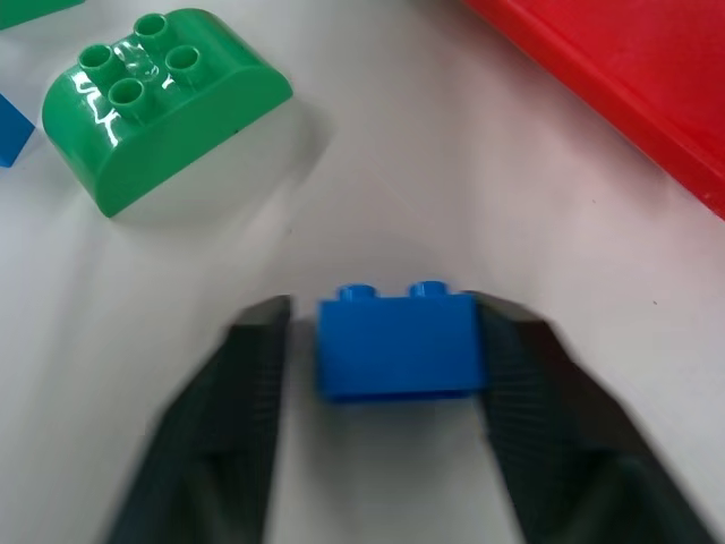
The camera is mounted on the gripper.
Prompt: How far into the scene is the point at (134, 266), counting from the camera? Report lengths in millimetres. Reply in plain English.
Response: 115 mm, roughly.

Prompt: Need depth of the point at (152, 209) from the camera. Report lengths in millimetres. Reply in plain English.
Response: I'd estimate 120 mm.

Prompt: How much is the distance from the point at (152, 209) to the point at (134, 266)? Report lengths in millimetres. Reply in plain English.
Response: My estimate is 17 mm.

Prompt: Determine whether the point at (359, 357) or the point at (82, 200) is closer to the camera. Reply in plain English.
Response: The point at (359, 357) is closer.

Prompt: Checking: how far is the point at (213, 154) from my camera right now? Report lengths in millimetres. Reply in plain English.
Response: Estimated at 126 mm.

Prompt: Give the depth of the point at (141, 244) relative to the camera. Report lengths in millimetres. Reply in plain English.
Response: Its depth is about 117 mm.

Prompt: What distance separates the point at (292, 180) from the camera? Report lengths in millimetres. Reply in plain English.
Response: Roughly 123 mm.

